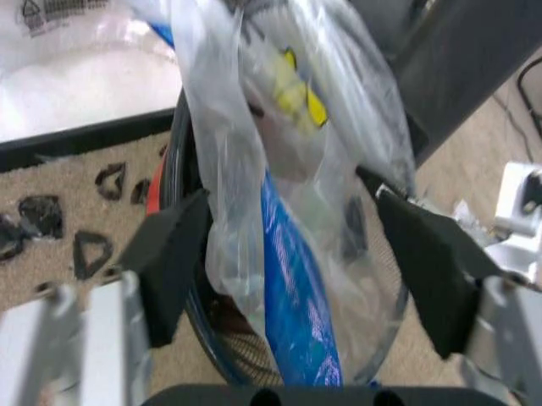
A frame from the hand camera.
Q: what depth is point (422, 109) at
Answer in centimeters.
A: 69.4 centimeters
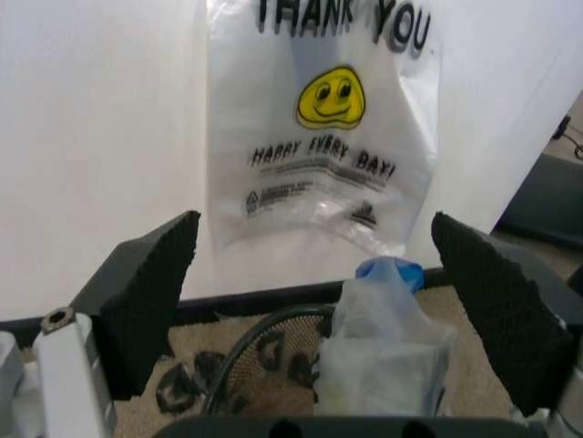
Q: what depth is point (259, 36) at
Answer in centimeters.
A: 31.1 centimeters
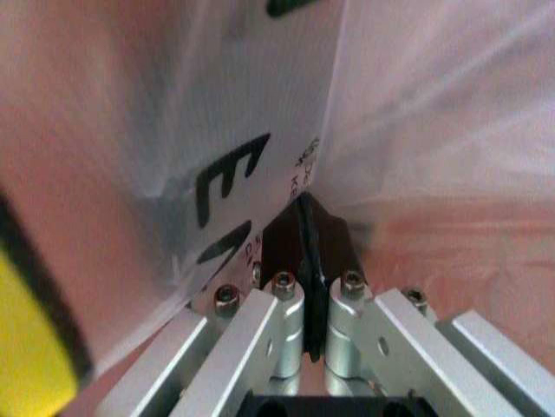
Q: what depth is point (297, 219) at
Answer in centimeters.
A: 12.0 centimeters
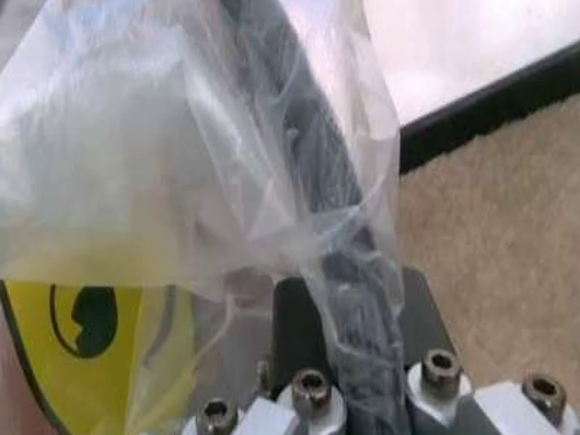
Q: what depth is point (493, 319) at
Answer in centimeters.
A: 44.2 centimeters
